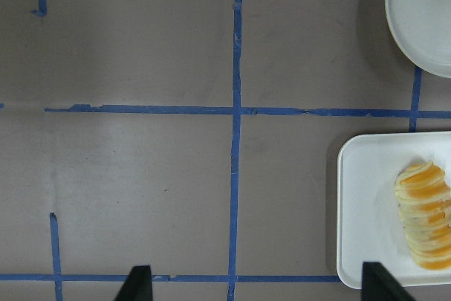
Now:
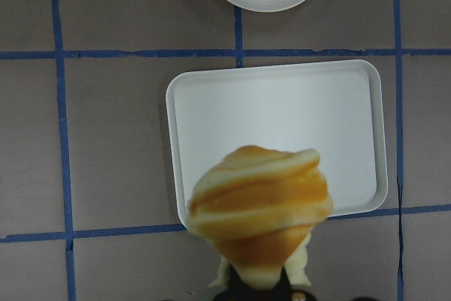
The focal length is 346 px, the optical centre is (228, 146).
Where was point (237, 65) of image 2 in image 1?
[410, 126]
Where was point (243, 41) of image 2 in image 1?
[419, 101]
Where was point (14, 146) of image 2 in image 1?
[188, 195]
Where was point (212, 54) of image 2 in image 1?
[386, 115]
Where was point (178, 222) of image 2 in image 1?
[333, 274]
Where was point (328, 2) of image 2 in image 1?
out of view
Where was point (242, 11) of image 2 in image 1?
[423, 72]
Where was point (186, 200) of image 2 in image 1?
[344, 255]
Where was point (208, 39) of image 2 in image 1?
[384, 99]
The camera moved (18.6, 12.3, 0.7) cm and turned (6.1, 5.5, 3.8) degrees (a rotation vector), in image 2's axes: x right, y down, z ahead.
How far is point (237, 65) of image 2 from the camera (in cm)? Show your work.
In image 1: (410, 126)
Lens distortion: small
Corrected for the turn = (410, 126) rotated by (-6.1, -5.5, -3.8) degrees = (369, 153)
Disparity in x = 369 - 237 = 132 px
Pixels from centre = 369 - 228 = 141 px
Depth = (focal length * move right - pixels from centre * move ahead) / disparity = (346 * 18.6 - 141 * 0.7) / 132 = (6435.6 - 98.7) / 132 = 6336.9 / 132 = 48.0 cm
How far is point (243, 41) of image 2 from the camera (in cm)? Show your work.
In image 1: (419, 101)
Lens distortion: small
Corrected for the turn = (419, 101) rotated by (-6.1, -5.5, -3.8) degrees = (374, 129)
Disparity in x = 374 - 243 = 131 px
Pixels from centre = 374 - 228 = 146 px
Depth = (focal length * move right - pixels from centre * move ahead) / disparity = (346 * 18.6 - 146 * 0.7) / 131 = (6435.6 - 102.2) / 131 = 6333.4 / 131 = 48.3 cm
